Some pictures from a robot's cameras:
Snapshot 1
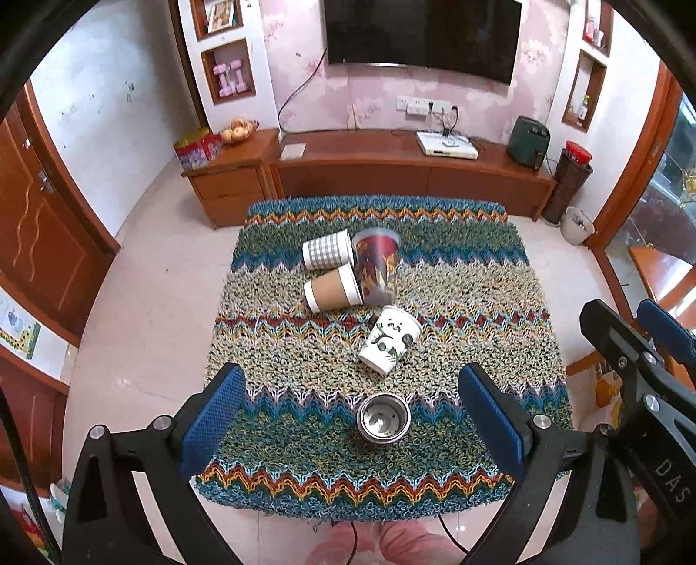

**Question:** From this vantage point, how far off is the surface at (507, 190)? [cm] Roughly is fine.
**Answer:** From where the picture was taken, the surface at (507, 190) is about 133 cm away.

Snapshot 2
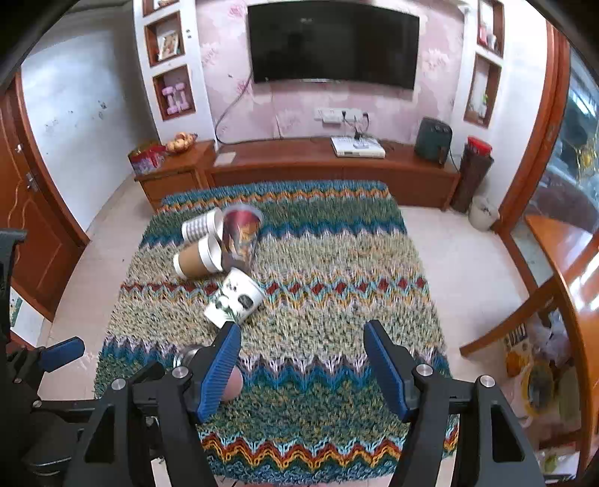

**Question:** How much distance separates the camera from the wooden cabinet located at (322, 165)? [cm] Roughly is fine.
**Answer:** The wooden cabinet located at (322, 165) lies at roughly 128 cm from the camera.

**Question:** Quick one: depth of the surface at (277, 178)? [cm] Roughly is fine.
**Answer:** The picture puts the surface at (277, 178) at a depth of 136 cm.

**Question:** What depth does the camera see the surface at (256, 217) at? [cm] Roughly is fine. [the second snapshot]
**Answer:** Relative to the camera, the surface at (256, 217) sits at a depth of 44 cm.

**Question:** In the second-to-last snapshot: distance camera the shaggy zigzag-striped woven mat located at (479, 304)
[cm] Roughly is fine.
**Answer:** As far as I can tell, the shaggy zigzag-striped woven mat located at (479, 304) is 46 cm from the camera.

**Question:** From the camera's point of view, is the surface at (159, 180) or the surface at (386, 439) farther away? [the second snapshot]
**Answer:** Checking the surface at (386, 439) against the surface at (159, 180), the farther from the camera turns out to be the surface at (159, 180).

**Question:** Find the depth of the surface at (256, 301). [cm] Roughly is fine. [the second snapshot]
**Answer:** The range from the camera to the surface at (256, 301) is 34 cm.

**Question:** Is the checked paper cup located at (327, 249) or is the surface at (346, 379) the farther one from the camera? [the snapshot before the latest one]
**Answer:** In terms of distance to the camera, between the checked paper cup located at (327, 249) and the surface at (346, 379) the larger belongs to the checked paper cup located at (327, 249).

